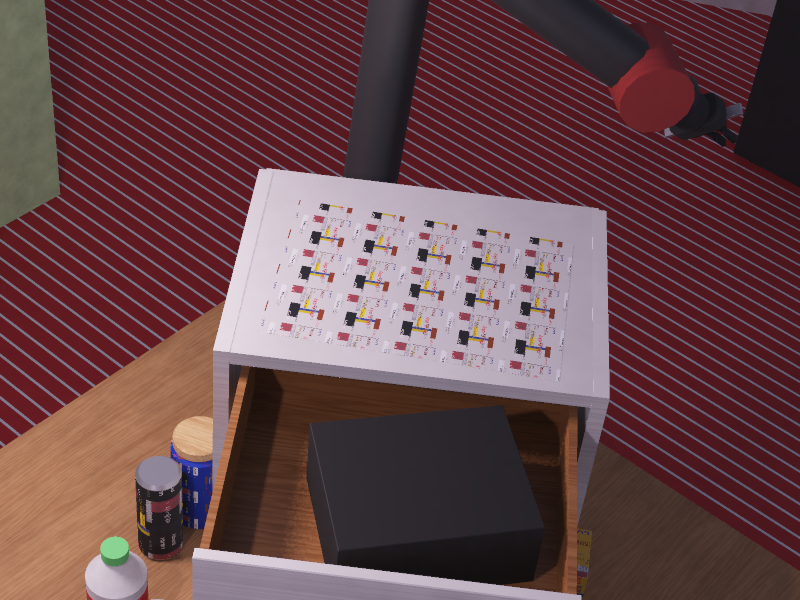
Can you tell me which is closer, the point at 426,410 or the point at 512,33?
the point at 426,410

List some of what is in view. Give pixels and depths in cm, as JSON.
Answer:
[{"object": "bottle", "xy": [116, 573], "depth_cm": 166.5}]

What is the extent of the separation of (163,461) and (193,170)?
216.8 centimetres

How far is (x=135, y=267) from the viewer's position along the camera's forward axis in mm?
3589

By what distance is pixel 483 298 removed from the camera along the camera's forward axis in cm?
157.5

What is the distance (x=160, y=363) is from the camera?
2.080 meters

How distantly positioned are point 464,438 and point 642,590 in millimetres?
516

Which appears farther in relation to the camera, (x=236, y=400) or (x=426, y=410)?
(x=426, y=410)

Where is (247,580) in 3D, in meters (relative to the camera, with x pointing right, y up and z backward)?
(-0.132, -0.243, -1.341)

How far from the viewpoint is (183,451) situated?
1789mm

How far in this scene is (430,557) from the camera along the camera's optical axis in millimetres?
1386

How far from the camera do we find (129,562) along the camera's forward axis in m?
1.674

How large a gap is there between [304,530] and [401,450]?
0.401 ft

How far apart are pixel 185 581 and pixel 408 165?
226.0cm

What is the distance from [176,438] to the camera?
180.1 centimetres

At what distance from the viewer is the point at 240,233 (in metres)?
3.709

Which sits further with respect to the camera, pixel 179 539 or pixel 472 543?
pixel 179 539

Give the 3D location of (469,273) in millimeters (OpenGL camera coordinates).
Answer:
(72, 27, -1601)
